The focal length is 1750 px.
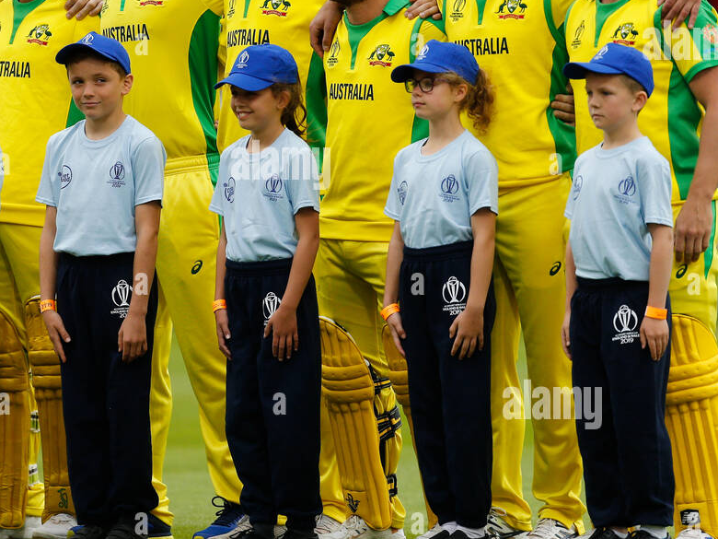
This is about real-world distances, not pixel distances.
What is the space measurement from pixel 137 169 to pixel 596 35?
6.50 feet

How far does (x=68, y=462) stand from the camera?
721 cm

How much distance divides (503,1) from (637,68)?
91cm

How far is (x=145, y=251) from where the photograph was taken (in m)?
7.08

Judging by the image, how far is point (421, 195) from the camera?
708 centimetres

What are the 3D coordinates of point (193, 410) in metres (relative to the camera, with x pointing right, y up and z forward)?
(-1.18, -1.01, 12.50)

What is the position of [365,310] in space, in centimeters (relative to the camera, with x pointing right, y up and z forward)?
(3, -18, 775)

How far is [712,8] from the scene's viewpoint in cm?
724

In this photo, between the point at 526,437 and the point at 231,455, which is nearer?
the point at 231,455

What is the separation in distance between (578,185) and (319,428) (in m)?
1.45

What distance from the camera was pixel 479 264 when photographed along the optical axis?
23.0 ft

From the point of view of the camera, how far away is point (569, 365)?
750 cm

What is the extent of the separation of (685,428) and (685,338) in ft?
1.19

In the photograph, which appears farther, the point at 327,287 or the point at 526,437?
the point at 526,437

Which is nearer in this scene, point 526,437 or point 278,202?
point 278,202

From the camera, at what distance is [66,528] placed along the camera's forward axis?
769 cm

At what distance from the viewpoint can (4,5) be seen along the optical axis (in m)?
8.11

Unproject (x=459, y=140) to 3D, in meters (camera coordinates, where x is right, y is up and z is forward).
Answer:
(0.41, 0.53, 7.17)

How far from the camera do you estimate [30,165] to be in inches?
311

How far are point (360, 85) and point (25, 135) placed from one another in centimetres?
159

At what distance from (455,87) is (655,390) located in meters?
1.47
